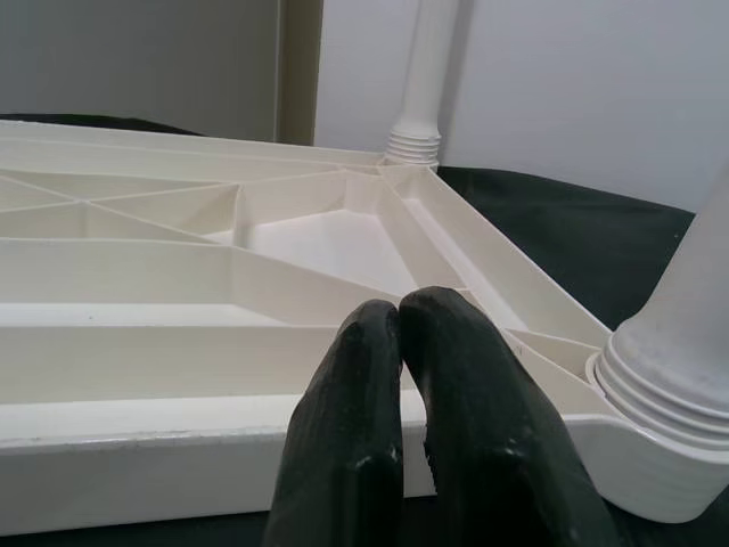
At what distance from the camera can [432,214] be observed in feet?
1.19

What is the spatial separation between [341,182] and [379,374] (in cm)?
30.7

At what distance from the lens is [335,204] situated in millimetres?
365

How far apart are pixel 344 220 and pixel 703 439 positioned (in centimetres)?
26.8

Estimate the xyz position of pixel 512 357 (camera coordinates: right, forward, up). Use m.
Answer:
(0.025, 0.075, -0.015)

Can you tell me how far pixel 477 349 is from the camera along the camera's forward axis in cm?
7.4

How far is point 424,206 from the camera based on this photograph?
385 millimetres

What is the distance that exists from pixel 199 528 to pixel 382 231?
0.26 meters

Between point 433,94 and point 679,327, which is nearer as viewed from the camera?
point 679,327

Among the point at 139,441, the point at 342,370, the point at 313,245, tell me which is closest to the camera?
the point at 342,370

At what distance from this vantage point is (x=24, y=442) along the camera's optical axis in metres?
0.11

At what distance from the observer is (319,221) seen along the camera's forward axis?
1.126 ft

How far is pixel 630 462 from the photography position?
0.466 feet

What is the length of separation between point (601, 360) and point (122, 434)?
153 millimetres

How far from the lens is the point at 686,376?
0.13m

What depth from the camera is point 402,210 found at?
33.1 centimetres

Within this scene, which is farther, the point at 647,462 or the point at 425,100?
the point at 425,100

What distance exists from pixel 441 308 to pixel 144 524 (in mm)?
112

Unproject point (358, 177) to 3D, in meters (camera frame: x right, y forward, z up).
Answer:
(-0.003, 0.370, 0.073)

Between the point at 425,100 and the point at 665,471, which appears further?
the point at 425,100

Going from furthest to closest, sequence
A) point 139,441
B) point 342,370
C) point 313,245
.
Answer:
1. point 313,245
2. point 139,441
3. point 342,370

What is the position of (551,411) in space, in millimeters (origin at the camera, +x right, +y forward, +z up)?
(28, 67, -21)

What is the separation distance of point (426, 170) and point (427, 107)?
0.205 feet
